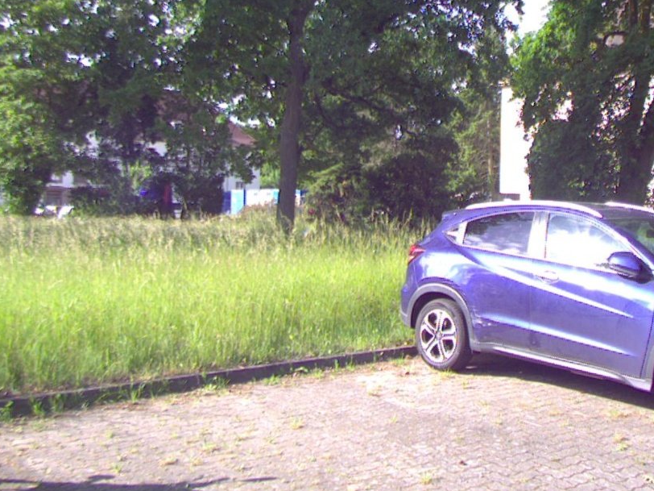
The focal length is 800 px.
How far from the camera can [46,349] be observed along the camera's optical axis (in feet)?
21.1

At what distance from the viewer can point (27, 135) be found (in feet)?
146

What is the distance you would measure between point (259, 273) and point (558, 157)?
21.3 m

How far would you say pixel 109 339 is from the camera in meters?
7.00

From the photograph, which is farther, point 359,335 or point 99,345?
point 359,335

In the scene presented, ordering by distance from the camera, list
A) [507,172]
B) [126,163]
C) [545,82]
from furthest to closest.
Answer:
[507,172] → [126,163] → [545,82]

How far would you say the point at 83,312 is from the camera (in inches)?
273

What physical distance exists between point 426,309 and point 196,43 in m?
17.9

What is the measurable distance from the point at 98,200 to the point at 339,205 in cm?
1899

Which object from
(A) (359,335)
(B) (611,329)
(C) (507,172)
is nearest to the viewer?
(B) (611,329)

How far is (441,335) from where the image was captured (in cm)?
751

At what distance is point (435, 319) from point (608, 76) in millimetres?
19450

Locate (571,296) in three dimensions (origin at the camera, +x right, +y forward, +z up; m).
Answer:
(1.98, 6.36, -0.40)

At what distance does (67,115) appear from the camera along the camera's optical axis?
47578 millimetres

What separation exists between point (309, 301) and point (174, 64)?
17.6m

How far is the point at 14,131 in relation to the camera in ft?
156

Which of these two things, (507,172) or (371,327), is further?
(507,172)

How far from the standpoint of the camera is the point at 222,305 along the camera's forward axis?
8.02m

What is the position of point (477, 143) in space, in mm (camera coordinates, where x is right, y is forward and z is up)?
(13280, 69237, 8541)

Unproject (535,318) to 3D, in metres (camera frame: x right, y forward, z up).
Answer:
(1.75, 6.63, -0.59)

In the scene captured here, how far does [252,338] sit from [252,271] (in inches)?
30.9

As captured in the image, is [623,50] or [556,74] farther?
[556,74]

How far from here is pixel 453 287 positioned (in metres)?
7.36
